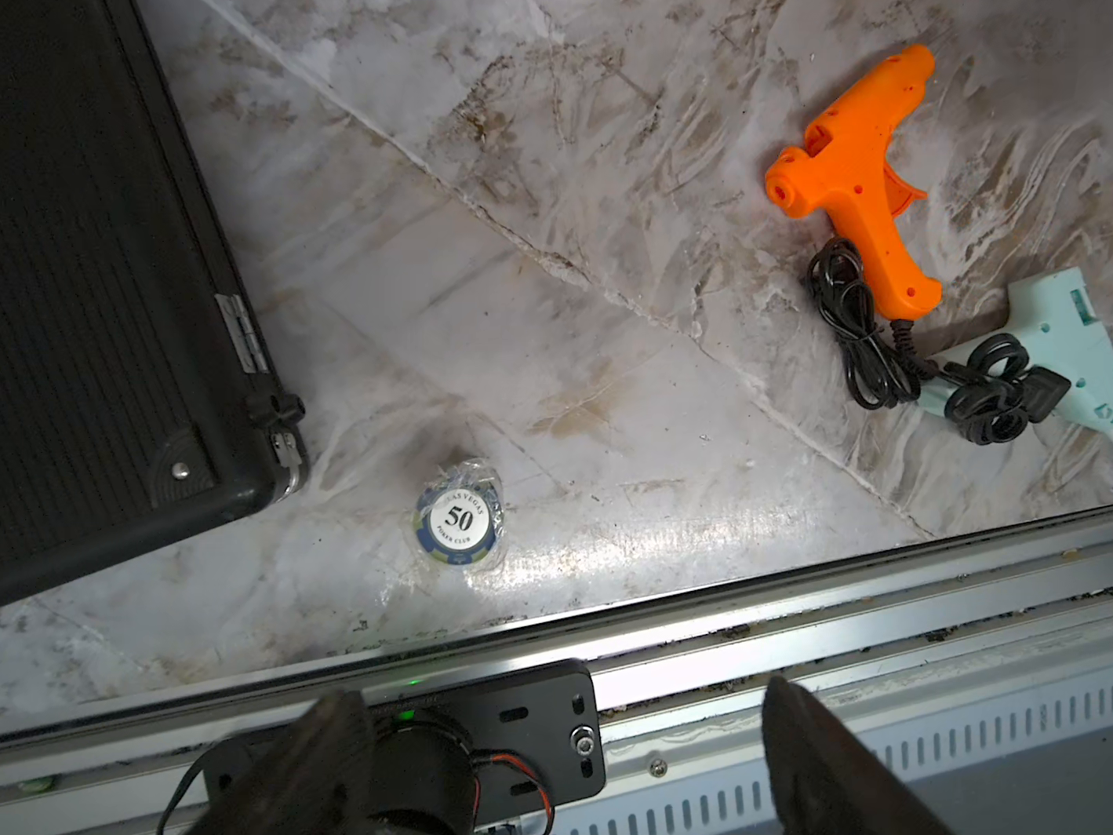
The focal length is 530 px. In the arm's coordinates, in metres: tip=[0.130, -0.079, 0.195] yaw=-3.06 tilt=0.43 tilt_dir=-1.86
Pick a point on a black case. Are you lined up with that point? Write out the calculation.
Black case: at (50, 360)
Spot straight below the gripper: (508, 490)
Offset right in the image ≈ -0.168 m
Offset up in the image ≈ 0.063 m
Image right, in the arm's axes = (cos(yaw), sin(yaw)) = (cos(-3.06), sin(-3.06)) = (-0.997, -0.082)
Image up, in the arm's axes = (-sin(yaw), cos(yaw)) = (0.082, -0.997)
Move = offset right × image right + offset up × image up = -0.168 × (-0.997, -0.082) + 0.063 × (0.082, -0.997) = (0.173, -0.049) m
New position = tip + move = (0.130, -0.079) + (0.173, -0.049) = (0.303, -0.128) m
Distance to move = √(0.173² + (-0.049)²) = 0.180 m
Lined up (within 0.02 m)? 0.180 ≥ 0.02, so no
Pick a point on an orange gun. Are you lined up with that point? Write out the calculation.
Orange gun: at (839, 176)
Spot straight below the gripper: (508, 490)
Offset right in the image ≈ 0.168 m
Offset up in the image ≈ 0.150 m
Image right, in the arm's axes = (cos(yaw), sin(yaw)) = (cos(-3.06), sin(-3.06)) = (-0.997, -0.082)
Image up, in the arm's axes = (-sin(yaw), cos(yaw)) = (0.082, -0.997)
Move = offset right × image right + offset up × image up = 0.168 × (-0.997, -0.082) + 0.150 × (0.082, -0.997) = (-0.155, -0.163) m
New position = tip + move = (0.130, -0.079) + (-0.155, -0.163) = (-0.025, -0.242) m
Distance to move = √((-0.155)² + (-0.163)²) = 0.225 m
Lined up (within 0.02 m)? 0.225 ≥ 0.02, so no
